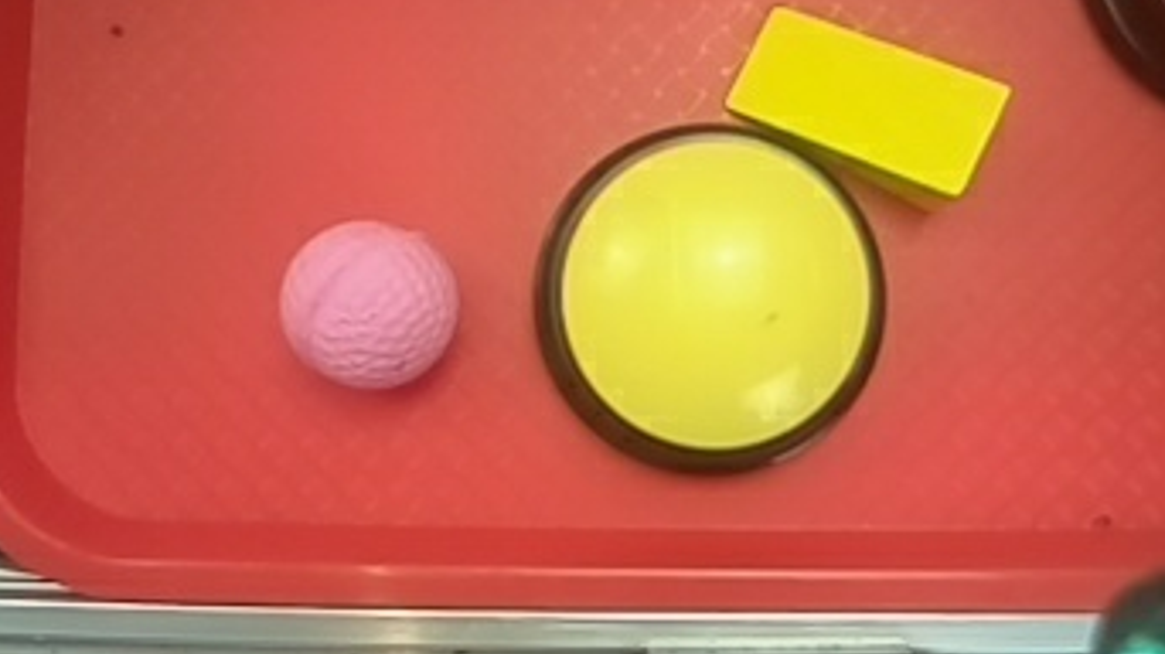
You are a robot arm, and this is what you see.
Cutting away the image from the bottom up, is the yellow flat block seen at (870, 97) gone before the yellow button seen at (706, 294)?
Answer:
no
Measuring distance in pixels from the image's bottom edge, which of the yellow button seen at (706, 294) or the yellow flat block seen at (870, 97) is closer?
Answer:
the yellow button
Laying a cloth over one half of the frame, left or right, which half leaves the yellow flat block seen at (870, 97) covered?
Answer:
right
